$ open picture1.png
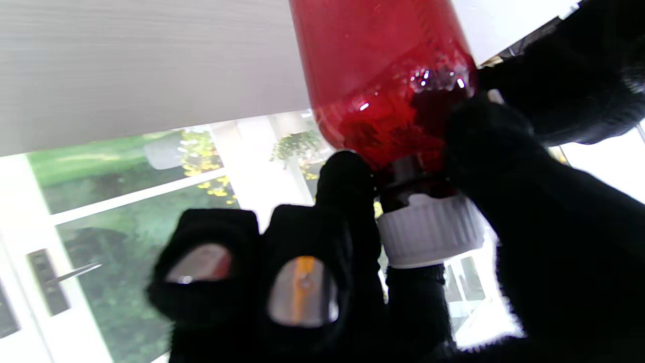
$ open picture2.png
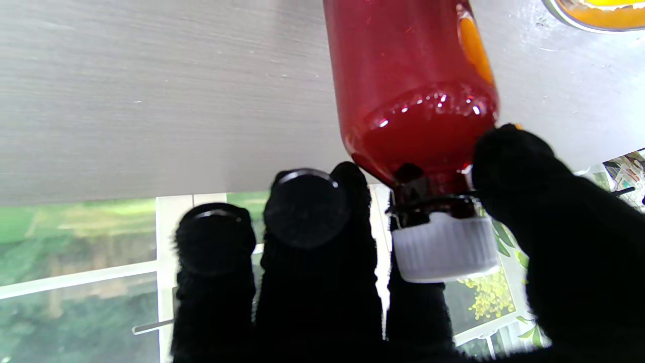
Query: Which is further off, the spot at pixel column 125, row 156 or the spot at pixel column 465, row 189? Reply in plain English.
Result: Probably the spot at pixel column 125, row 156.
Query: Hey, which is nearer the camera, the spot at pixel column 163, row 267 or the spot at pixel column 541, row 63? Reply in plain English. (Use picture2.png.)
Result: The spot at pixel column 541, row 63 is closer to the camera.
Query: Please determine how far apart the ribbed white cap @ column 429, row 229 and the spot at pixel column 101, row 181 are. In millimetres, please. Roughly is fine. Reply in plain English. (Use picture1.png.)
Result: About 420mm.
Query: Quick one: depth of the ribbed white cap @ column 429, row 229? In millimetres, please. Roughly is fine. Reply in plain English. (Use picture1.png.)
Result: Estimated at 85mm.
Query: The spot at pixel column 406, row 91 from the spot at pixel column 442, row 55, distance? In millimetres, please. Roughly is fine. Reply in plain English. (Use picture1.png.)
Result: Close to 15mm.
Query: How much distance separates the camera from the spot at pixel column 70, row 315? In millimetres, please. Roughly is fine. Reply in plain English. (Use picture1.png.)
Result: Somewhere near 304mm.
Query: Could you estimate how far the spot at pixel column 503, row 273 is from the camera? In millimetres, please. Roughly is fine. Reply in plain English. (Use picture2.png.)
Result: About 589mm.
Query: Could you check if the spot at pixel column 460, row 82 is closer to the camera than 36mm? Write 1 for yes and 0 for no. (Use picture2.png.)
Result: 0
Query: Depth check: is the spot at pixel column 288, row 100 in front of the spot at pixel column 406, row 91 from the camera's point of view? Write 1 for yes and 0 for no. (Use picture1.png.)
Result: 0
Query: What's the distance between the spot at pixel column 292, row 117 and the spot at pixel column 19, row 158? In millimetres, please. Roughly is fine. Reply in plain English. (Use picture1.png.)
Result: They're about 386mm apart.
